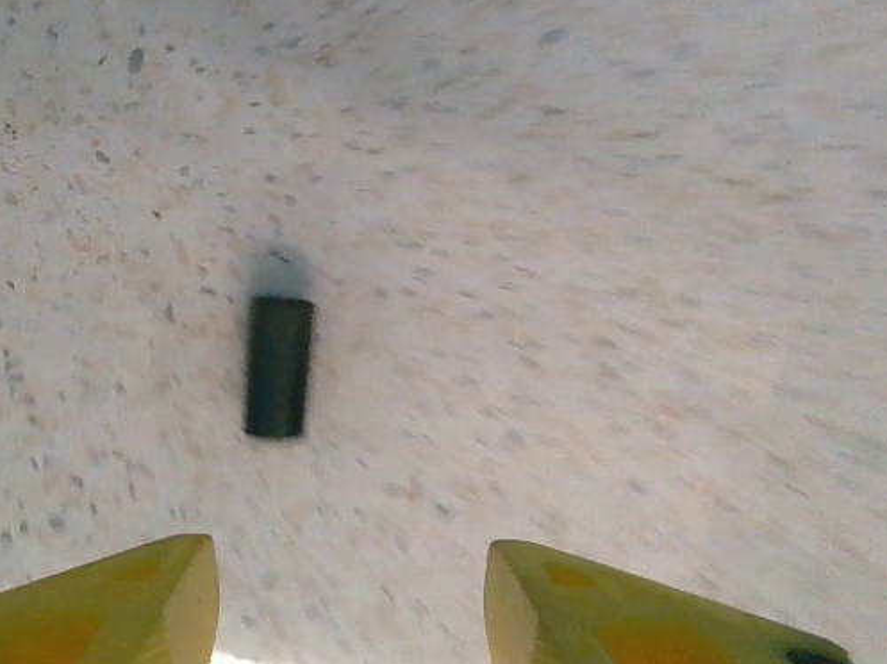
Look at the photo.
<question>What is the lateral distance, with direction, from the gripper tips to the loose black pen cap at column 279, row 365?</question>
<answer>left 1.6 cm</answer>
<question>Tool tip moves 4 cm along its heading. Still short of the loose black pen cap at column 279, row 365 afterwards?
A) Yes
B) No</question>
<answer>A)</answer>
